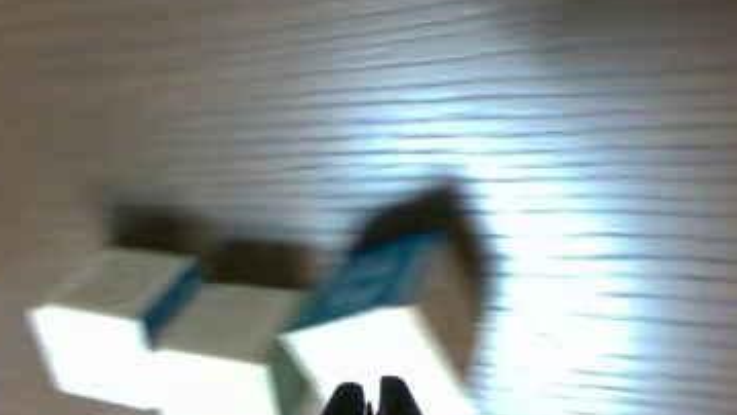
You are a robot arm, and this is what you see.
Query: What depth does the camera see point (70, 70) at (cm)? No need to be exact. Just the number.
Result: 16
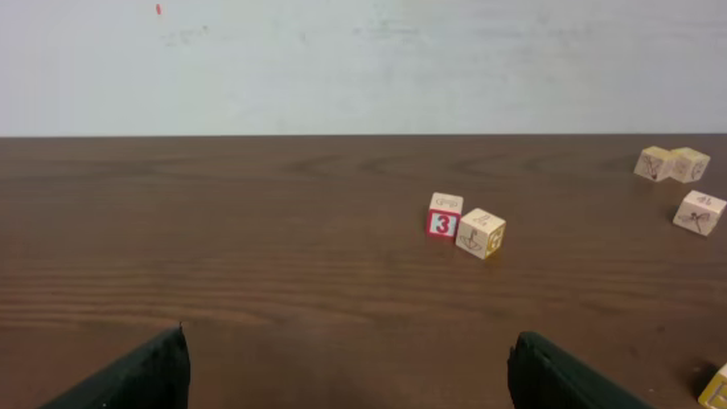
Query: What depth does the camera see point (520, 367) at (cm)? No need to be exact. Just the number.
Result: 9
